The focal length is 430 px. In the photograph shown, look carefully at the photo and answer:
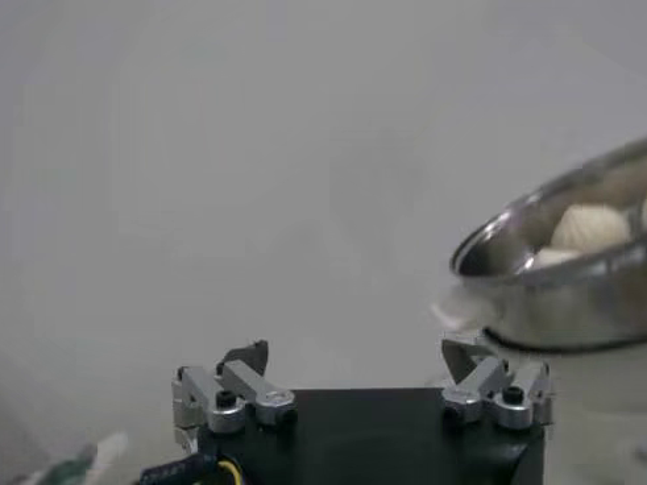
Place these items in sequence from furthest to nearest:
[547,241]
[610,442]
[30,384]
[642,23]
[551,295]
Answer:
[30,384] → [642,23] → [547,241] → [610,442] → [551,295]

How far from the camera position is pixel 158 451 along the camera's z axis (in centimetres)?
74.2

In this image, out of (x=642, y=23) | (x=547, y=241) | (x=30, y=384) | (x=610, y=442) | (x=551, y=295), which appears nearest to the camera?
(x=551, y=295)

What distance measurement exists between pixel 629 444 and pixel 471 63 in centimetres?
54.5

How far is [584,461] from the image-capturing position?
0.37 m

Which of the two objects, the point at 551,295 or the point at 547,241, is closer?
the point at 551,295

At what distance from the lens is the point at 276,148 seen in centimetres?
68.0

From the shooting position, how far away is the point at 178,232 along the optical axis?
697 millimetres

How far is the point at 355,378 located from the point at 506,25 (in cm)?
60.5

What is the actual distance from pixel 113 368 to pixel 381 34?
68.7 cm

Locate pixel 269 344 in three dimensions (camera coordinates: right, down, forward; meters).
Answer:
(-0.089, 0.169, 0.716)

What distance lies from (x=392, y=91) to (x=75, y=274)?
58.3cm

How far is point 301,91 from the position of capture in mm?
669

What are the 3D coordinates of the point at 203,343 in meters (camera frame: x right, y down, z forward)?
(-0.198, 0.167, 0.718)

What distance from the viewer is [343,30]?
25.90 inches

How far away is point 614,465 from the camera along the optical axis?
1.118 ft

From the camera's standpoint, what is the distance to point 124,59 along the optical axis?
26.31 inches

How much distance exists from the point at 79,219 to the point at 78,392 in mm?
291

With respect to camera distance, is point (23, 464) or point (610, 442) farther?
point (23, 464)

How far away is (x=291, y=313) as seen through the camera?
0.71m

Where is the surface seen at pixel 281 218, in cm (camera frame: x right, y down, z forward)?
(-6.7, -3.9, 69.2)

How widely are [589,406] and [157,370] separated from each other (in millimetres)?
630
